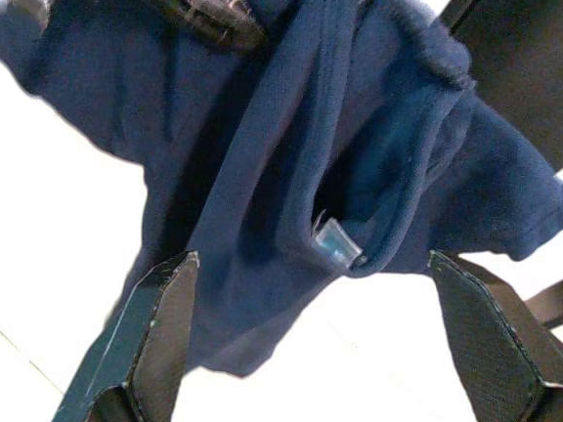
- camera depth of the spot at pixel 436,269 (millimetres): 106
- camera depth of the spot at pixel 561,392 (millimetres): 67
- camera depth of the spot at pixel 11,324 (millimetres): 792
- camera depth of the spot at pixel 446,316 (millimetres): 105
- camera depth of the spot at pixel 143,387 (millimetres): 70
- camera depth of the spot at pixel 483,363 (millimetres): 85
